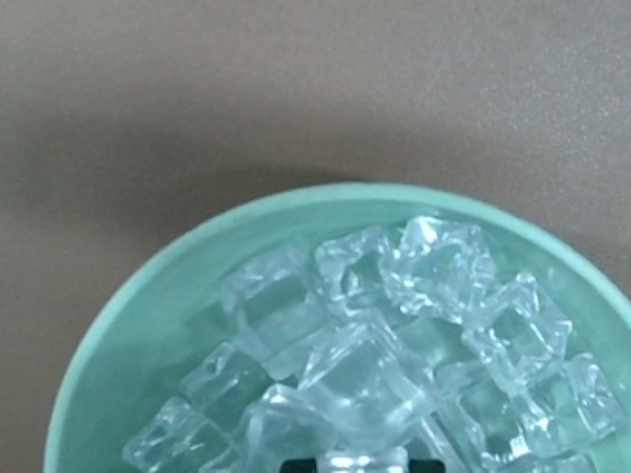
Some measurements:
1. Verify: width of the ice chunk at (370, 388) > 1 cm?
Yes
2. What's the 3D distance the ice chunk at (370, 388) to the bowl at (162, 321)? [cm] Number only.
5.0
